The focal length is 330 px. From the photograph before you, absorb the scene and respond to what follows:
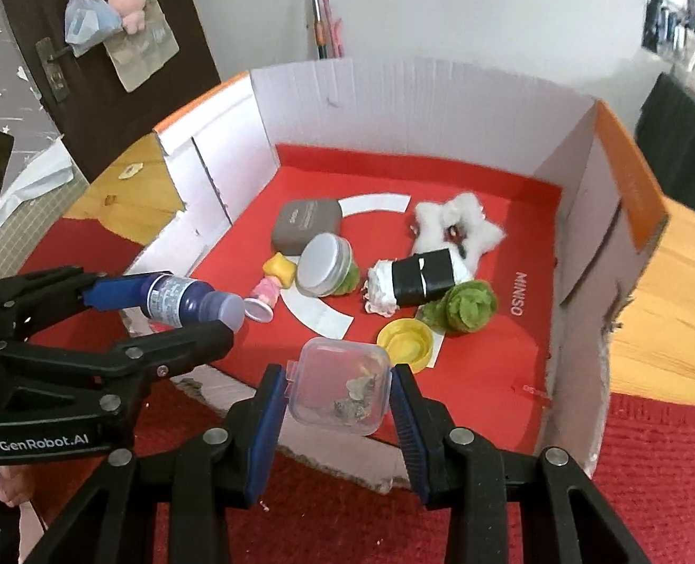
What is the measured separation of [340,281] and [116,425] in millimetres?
144

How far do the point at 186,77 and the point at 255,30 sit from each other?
37.4cm

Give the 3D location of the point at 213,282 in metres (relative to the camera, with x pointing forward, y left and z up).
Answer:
(0.230, 0.101, 0.000)

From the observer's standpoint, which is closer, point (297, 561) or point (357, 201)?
point (297, 561)

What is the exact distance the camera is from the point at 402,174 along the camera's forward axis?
26.2cm

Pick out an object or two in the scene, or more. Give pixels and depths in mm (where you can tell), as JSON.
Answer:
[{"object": "clear plastic container", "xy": [343, 385]}, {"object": "yellow cap", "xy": [405, 345], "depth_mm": 173}]

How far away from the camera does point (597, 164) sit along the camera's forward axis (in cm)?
14.9

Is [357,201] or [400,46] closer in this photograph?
[357,201]

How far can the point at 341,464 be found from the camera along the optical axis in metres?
0.106

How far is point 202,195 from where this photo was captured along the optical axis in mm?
236

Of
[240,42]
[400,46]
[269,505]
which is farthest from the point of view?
[240,42]

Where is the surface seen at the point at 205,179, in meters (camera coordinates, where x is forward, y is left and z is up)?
(0.235, 0.113, 0.083)

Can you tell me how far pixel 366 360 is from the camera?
11.1cm

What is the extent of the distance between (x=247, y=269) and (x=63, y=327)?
0.729 feet

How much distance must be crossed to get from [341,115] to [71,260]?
36.4 cm

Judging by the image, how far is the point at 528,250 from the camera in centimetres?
20.6

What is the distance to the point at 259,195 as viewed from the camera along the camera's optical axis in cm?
29.0

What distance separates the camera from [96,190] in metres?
0.422
